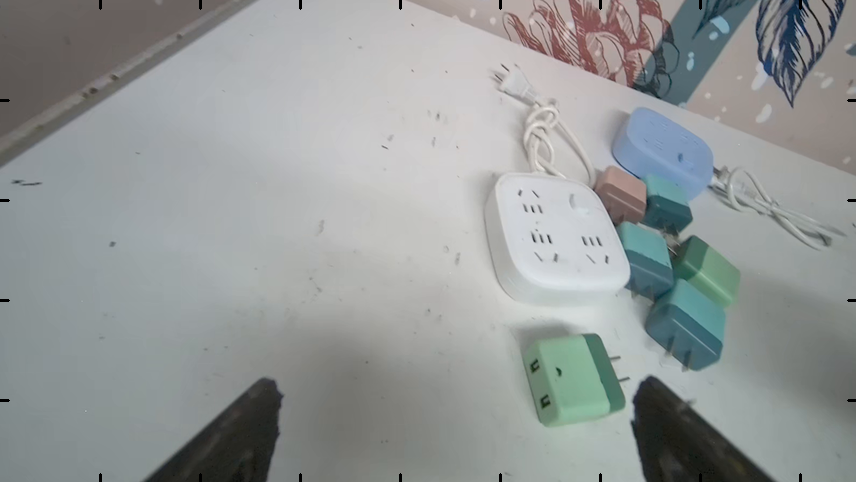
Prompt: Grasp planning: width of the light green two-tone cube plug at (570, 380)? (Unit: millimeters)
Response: 50 millimeters

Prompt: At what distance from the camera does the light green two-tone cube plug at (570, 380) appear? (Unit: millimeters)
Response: 204 millimeters

